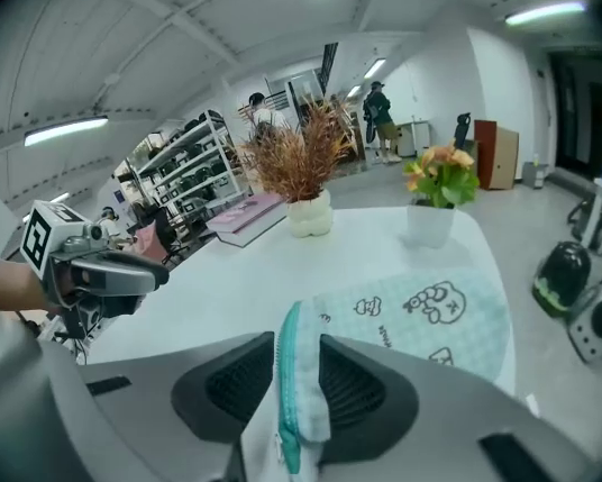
Input: Please report the distance between the lens and the spot at x=183, y=155.
Output: 2.5 metres
Input: Pick the farther one: the spot at x=221, y=291 or the spot at x=167, y=210.
Output: the spot at x=167, y=210
Input: camera to the spot at x=384, y=156 distance pls
Output: 3.5 metres
